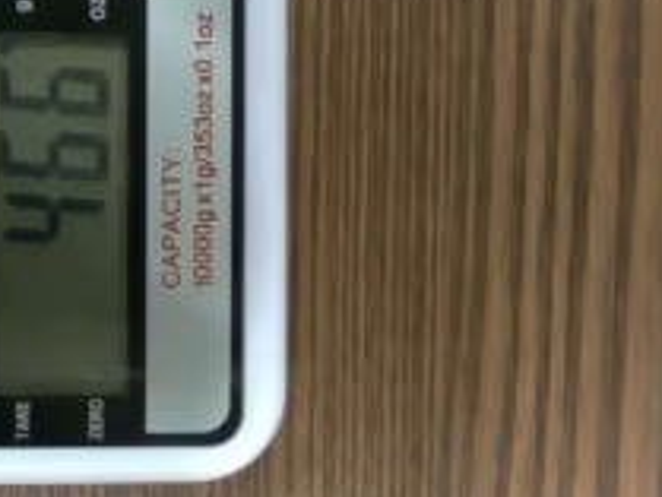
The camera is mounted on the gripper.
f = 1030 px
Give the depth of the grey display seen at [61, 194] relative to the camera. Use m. It's 0.143 m away.
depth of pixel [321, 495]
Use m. About 0.169 m.
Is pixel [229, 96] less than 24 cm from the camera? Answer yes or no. yes
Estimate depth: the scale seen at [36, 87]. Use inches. 5.6 in, roughly.
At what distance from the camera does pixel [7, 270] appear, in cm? It's about 14.1 cm away.
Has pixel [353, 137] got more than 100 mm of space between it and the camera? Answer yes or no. yes
